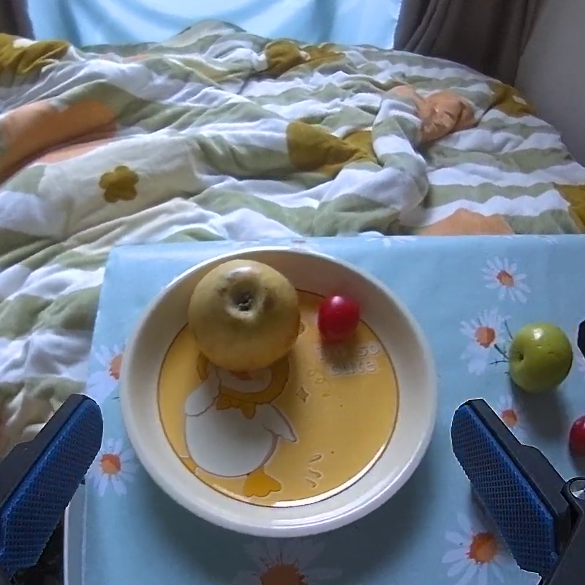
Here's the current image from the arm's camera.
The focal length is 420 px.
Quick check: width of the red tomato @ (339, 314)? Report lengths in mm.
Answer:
The red tomato @ (339, 314) is approximately 30 millimeters in width.
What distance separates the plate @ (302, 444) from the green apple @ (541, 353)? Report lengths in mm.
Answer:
Going straight from the plate @ (302, 444) to the green apple @ (541, 353) covers 181 millimeters.
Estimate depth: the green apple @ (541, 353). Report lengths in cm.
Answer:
The estimated depth of the green apple @ (541, 353) from the camera is 25.1 centimeters.
